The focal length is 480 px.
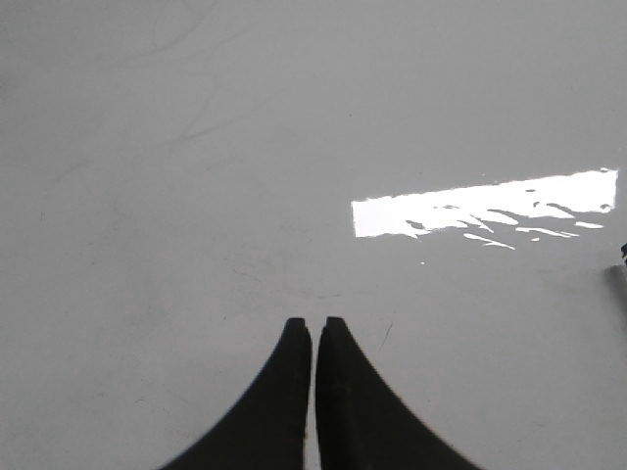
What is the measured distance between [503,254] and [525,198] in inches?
1.45

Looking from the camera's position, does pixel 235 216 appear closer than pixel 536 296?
No

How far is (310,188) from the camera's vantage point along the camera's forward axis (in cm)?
28.6

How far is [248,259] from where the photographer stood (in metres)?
0.27

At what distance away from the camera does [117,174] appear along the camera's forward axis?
0.985 ft

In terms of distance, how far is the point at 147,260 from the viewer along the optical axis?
0.898 ft

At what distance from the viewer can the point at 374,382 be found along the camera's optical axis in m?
0.08

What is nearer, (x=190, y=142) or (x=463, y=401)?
(x=463, y=401)

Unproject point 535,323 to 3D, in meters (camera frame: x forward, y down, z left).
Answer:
(0.242, 0.054, -0.110)

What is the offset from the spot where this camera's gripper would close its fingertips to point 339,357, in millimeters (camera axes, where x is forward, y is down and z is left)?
(-25, -6, -5)

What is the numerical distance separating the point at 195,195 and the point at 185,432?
129mm

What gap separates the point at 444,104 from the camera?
0.995 ft

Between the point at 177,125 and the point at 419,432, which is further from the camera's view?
the point at 177,125

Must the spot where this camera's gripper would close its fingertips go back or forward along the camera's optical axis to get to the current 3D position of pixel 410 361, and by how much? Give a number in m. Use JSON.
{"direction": "forward", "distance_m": 0.123}

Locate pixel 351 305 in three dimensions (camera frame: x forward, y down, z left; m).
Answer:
(0.254, 0.048, -0.020)

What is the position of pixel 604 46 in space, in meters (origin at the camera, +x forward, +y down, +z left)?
(0.314, -0.109, -0.187)

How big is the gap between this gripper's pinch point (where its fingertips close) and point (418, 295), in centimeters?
14.8

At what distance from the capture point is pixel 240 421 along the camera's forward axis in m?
0.07

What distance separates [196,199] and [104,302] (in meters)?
0.08

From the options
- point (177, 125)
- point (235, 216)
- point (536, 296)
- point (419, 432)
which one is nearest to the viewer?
point (419, 432)

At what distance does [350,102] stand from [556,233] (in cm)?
14.4

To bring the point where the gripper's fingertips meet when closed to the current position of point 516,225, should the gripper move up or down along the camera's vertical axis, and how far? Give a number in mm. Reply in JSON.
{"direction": "up", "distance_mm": 27}

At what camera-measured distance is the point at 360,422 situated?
71 mm

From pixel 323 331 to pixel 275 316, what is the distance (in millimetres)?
156

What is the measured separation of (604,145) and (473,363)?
15.2 centimetres

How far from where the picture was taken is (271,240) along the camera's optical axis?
273 mm

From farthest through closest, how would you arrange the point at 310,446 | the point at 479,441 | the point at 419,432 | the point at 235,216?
the point at 235,216 > the point at 479,441 > the point at 310,446 > the point at 419,432
